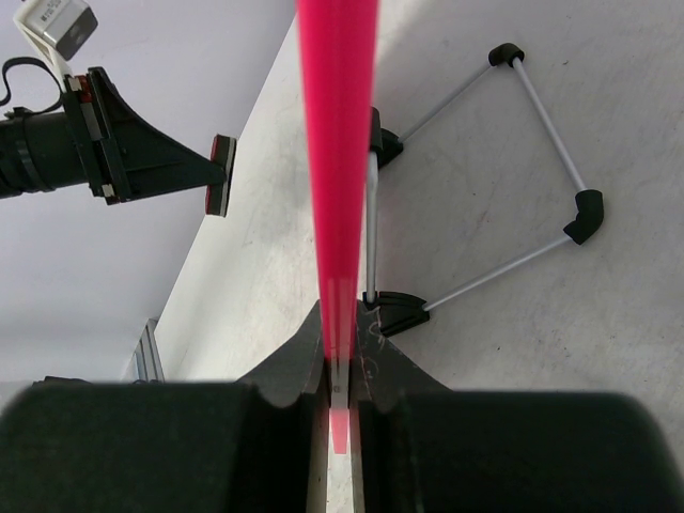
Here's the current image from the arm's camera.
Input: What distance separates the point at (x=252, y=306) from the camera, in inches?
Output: 18.0 in
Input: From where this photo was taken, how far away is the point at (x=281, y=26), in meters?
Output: 0.772 m
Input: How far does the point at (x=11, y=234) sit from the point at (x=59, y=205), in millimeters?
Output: 83 mm
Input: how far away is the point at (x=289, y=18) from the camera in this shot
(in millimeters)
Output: 775 mm
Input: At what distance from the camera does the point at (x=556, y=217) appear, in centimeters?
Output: 20.7 cm
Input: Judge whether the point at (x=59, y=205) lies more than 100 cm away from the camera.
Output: nope
